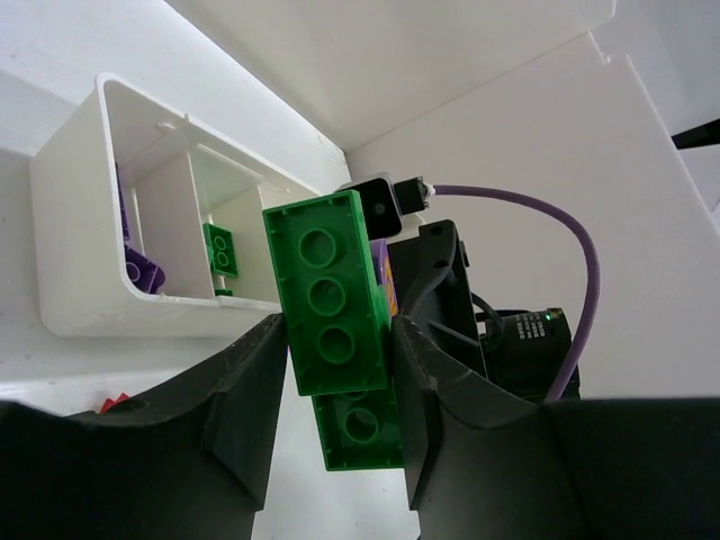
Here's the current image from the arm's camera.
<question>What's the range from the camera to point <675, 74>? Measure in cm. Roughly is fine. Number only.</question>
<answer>113</answer>
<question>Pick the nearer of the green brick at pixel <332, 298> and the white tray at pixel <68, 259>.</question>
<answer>green brick</answer>
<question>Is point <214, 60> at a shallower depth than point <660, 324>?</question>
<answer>yes</answer>
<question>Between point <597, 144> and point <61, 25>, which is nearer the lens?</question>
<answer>point <61, 25></answer>
